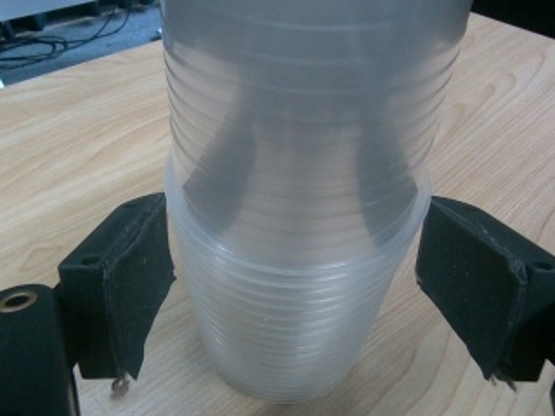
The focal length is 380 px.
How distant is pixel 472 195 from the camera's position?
9.16 inches

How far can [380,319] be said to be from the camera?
0.570 feet

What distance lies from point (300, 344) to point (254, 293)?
2.8 centimetres

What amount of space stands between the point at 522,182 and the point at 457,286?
19.4 cm

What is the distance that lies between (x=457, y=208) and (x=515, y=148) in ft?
0.710

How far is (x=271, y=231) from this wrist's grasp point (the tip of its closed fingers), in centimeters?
4.5

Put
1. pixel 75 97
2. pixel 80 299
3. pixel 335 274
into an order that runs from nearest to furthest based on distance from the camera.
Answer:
pixel 80 299
pixel 335 274
pixel 75 97

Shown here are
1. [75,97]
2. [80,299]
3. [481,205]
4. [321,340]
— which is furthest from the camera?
[75,97]

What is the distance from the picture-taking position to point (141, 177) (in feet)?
0.759

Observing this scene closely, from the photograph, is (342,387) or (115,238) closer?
(115,238)

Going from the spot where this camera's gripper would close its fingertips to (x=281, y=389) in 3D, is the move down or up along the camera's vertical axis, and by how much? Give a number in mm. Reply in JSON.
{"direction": "down", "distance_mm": 58}

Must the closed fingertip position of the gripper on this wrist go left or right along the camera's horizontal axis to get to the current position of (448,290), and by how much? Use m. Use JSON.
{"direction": "right", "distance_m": 0.036}

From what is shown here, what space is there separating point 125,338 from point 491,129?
0.291 m

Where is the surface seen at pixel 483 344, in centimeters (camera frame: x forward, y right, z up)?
(8.0, 4.2, -2.8)

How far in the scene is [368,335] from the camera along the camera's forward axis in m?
0.168

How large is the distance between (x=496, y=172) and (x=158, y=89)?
0.838ft

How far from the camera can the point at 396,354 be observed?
16.3 centimetres

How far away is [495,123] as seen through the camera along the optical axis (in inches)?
11.24

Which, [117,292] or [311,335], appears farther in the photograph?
[311,335]

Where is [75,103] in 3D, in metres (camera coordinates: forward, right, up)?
(0.286, -0.158, 0.082)

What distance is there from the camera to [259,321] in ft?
0.335

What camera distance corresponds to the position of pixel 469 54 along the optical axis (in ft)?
1.191

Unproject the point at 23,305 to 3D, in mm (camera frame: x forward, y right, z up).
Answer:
(62, -44, -17)

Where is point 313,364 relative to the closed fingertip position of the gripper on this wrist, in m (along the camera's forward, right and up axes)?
(0.010, 0.007, -0.044)

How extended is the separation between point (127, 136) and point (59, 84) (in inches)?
3.99

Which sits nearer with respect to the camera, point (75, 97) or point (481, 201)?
point (481, 201)

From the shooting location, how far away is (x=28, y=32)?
168.6 centimetres
